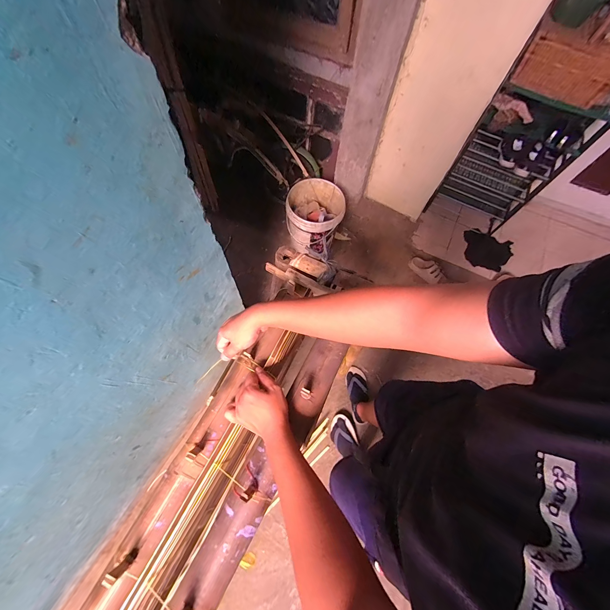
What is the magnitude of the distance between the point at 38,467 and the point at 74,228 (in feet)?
1.777

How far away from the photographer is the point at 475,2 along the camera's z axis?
0.944m

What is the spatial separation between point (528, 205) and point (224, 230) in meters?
2.208

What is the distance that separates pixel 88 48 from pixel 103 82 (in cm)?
3.2

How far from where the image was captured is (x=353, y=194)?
5.565 ft

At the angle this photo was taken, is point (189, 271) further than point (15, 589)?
No

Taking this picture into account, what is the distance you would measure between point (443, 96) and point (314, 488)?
1.678 metres

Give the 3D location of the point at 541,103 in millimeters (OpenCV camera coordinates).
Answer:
(1160, -989, 1349)

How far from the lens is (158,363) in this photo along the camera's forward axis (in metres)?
0.760

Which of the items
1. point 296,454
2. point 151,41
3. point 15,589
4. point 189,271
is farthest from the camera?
point 151,41

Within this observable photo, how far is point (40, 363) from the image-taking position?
44.4 cm

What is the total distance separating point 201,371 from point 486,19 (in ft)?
5.452

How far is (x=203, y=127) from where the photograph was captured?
5.082 ft

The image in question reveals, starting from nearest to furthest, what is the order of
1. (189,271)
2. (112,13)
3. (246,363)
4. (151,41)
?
(112,13) < (246,363) < (189,271) < (151,41)

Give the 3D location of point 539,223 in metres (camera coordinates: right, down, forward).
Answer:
(1.797, -0.628, 2.105)

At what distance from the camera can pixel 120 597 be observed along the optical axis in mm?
475

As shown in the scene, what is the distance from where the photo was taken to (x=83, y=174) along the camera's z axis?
0.352 metres

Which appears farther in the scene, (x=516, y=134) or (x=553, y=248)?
(x=553, y=248)

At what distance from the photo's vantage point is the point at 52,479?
0.625 metres

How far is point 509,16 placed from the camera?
990 millimetres

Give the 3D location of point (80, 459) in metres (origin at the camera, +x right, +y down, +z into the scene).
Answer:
(-0.564, 0.388, 0.691)

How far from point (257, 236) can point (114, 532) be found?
162.5cm

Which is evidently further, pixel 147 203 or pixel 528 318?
pixel 147 203
